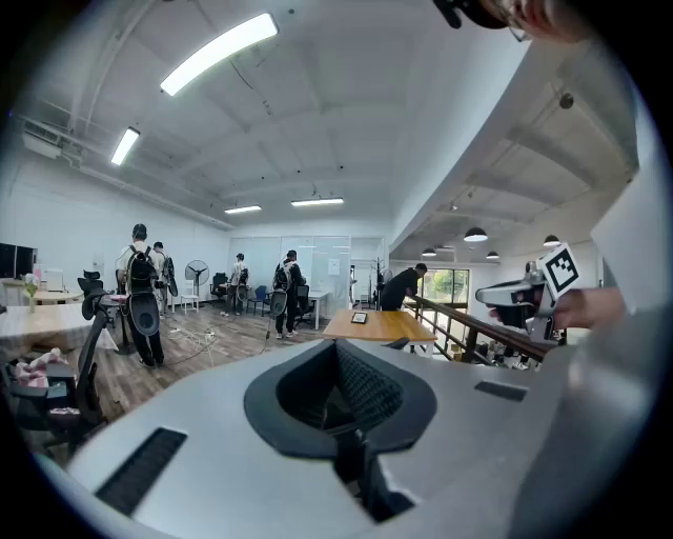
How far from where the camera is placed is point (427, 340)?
3.829 feet

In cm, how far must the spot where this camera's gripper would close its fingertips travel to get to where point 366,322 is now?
165.9

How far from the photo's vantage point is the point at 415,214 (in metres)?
2.060

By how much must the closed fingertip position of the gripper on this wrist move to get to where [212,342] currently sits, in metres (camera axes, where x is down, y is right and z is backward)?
(1.238, -2.023, -1.990)

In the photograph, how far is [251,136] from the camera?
90.31 inches

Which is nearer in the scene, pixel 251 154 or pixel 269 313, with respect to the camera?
pixel 251 154

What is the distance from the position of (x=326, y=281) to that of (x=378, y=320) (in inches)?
109.79

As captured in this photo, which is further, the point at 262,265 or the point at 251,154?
the point at 262,265

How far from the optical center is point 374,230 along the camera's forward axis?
4378 mm

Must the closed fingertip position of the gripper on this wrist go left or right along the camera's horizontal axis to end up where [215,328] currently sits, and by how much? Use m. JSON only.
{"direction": "left", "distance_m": 2.415}

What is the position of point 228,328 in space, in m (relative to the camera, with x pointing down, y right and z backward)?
(1.315, -2.168, -2.778)

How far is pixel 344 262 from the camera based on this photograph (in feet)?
14.462

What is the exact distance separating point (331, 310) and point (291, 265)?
2.071m

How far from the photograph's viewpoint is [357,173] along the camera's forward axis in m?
3.511

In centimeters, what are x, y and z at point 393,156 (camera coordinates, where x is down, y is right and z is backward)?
(-231.0, 126.3, -285.4)

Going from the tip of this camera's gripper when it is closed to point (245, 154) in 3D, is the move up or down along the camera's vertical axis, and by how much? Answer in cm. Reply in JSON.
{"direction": "up", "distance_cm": 245.4}

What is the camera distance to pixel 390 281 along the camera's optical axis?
246.5 cm

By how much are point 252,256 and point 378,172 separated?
14.299 ft

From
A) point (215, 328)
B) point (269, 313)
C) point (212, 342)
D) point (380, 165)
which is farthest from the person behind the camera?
point (269, 313)

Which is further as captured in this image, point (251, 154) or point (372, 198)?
point (372, 198)

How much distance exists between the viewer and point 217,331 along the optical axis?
2.574 meters

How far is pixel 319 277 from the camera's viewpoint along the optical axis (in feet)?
14.545

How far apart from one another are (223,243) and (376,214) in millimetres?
5138

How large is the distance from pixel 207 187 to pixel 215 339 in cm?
428.2

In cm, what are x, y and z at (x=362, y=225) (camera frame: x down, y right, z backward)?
(-113.5, 80.7, -443.7)

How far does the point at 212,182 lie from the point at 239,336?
4.142m

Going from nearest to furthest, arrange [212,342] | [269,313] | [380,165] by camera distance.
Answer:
[212,342], [380,165], [269,313]
